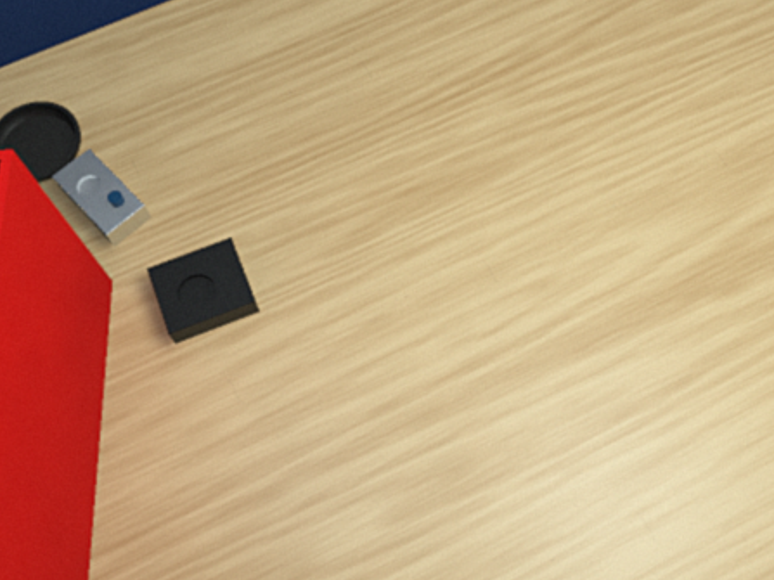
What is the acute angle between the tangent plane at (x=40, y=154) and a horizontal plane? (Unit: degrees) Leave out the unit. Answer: 0
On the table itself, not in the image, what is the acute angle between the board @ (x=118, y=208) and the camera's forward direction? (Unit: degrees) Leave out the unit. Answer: 43
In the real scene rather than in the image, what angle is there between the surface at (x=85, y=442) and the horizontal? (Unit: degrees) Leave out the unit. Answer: 90
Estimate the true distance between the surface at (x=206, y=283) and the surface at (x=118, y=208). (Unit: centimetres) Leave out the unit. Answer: 9.1
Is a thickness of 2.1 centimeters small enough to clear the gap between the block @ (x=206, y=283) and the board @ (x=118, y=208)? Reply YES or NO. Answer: YES
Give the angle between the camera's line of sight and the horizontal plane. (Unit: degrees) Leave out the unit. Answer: 67
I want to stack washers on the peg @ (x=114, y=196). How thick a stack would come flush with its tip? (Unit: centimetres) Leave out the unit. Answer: 0.7
